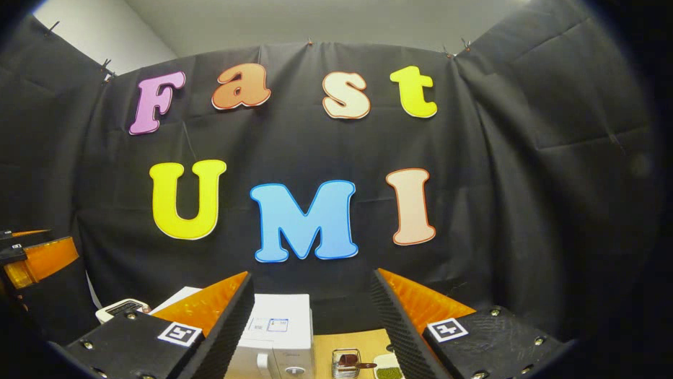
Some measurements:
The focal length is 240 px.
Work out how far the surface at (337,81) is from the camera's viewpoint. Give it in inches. about 31.7 inches
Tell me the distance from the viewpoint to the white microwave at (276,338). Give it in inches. about 15.3 inches
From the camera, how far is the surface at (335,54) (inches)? about 32.4 inches
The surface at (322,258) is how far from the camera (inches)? about 29.3 inches
